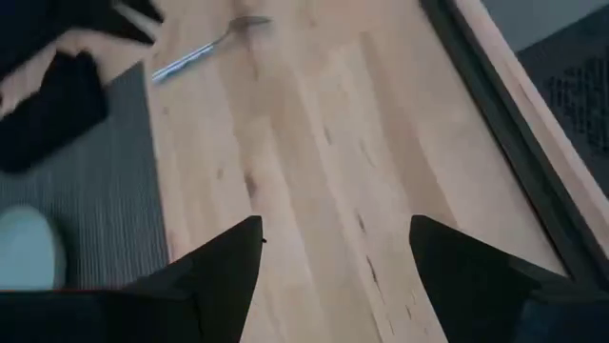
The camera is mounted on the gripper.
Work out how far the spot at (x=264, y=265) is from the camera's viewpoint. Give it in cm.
It's 30.4 cm away.
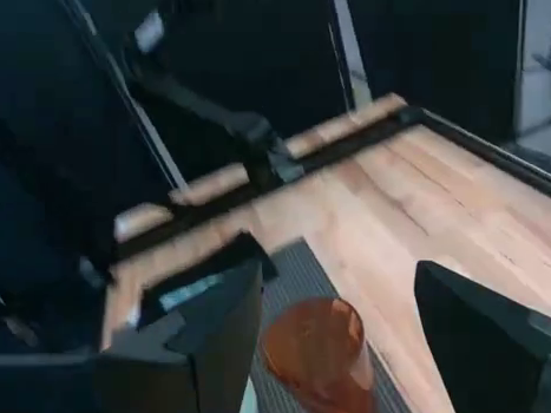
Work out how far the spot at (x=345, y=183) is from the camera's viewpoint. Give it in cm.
It's 75.9 cm away.
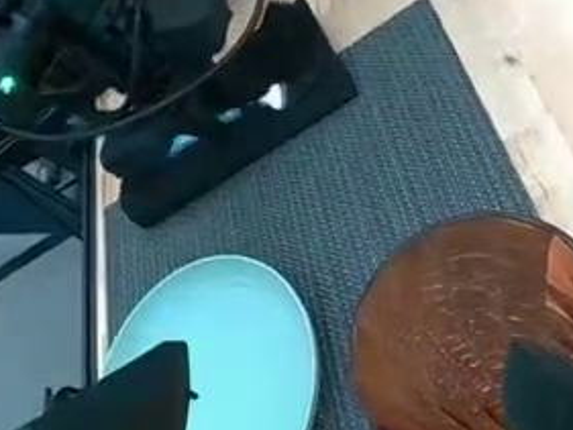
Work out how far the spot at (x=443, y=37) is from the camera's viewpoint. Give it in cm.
It's 49.9 cm away.
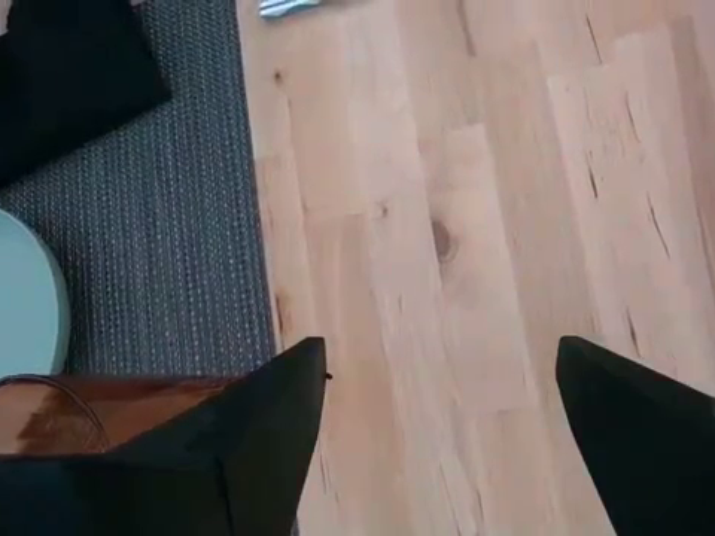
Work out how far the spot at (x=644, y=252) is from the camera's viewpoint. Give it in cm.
It's 26.8 cm away.
